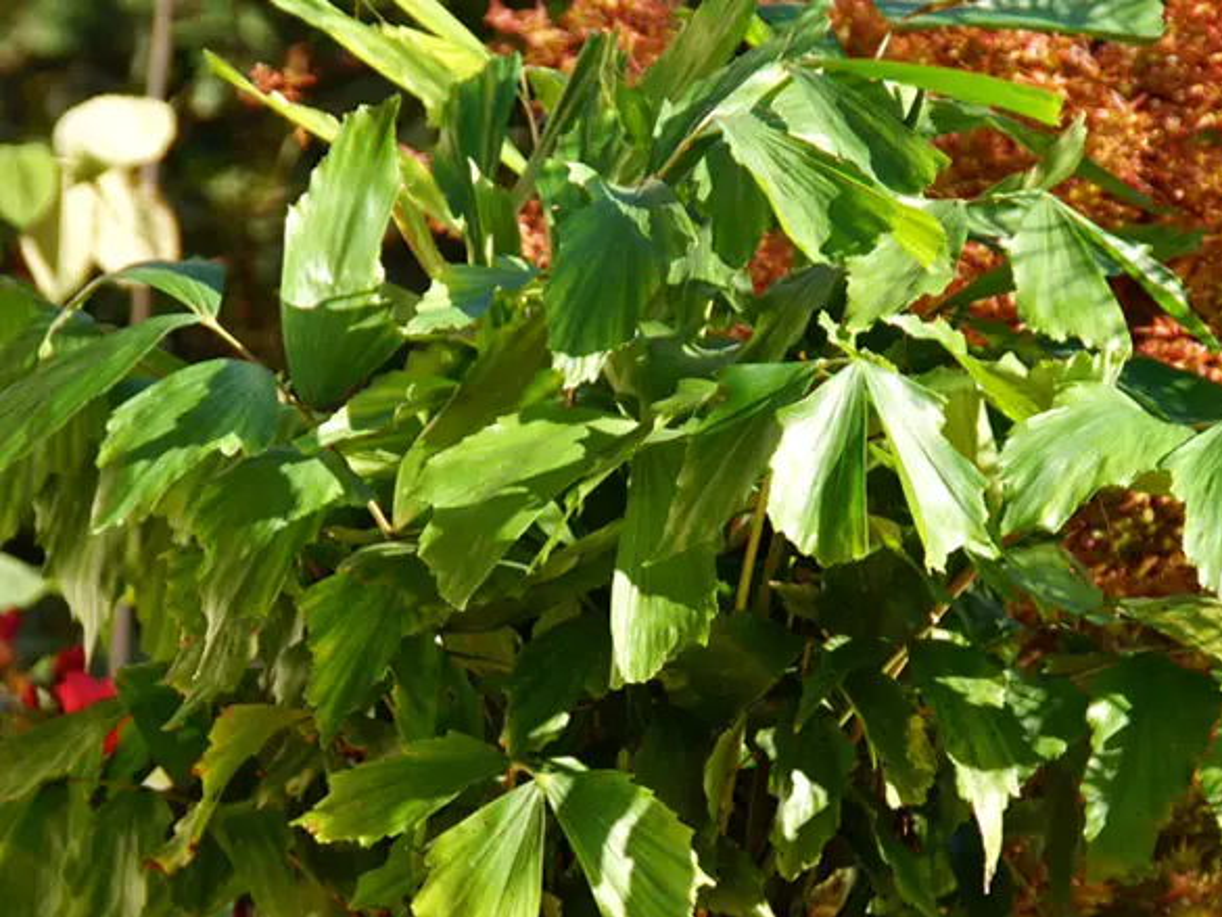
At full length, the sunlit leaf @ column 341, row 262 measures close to 0.16 m.
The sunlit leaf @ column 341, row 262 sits 1.60 m from the camera.
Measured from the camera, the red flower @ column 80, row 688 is 2.24 m away.
